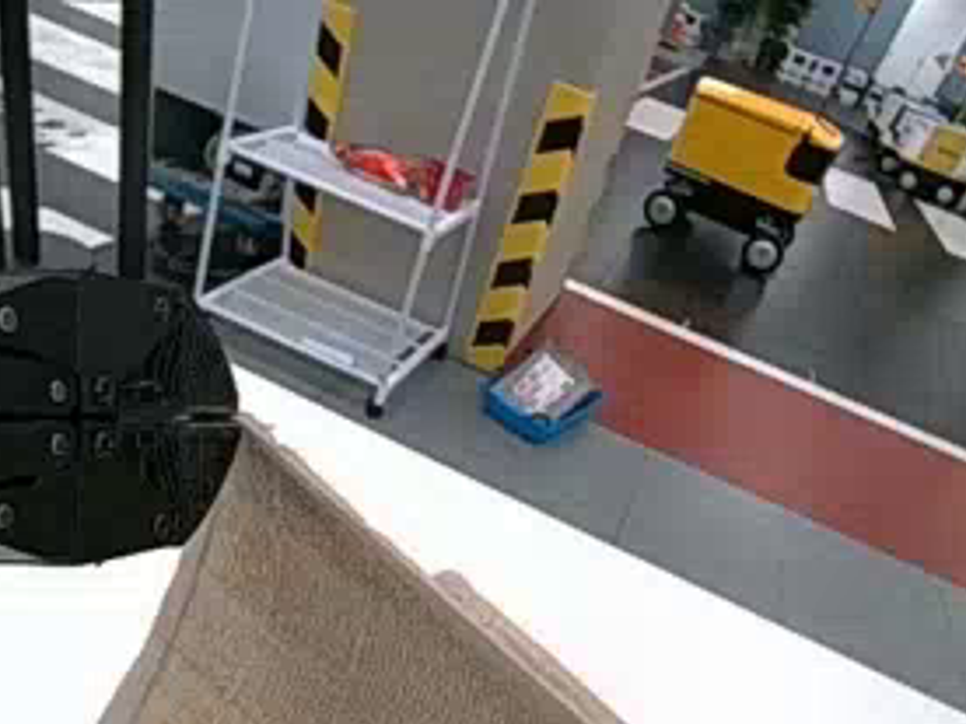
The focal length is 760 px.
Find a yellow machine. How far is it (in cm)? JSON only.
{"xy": [754, 148], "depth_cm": 351.8}
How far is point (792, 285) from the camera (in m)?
3.834
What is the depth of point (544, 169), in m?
1.886
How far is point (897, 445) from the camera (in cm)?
259.9
